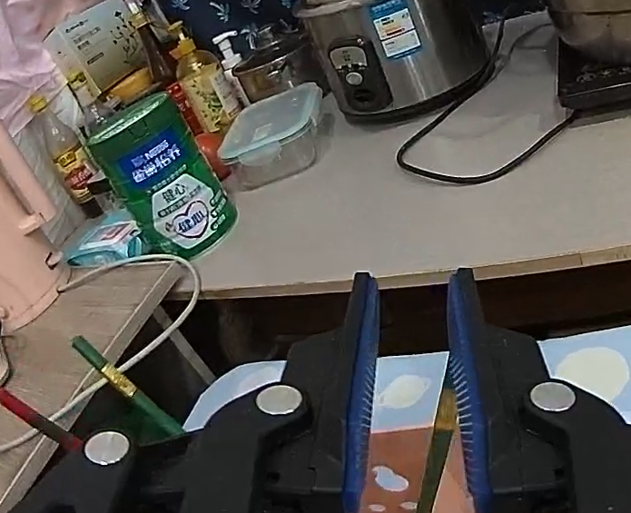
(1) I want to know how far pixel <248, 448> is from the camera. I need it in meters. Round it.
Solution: 0.07 m.
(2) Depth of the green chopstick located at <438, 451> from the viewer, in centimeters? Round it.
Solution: 23 cm.
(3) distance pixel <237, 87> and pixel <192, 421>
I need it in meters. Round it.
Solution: 0.67 m.
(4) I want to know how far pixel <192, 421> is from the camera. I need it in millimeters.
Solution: 541 mm.
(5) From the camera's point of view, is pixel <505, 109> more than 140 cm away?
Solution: Nope.
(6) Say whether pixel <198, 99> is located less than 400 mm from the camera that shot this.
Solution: Nope.
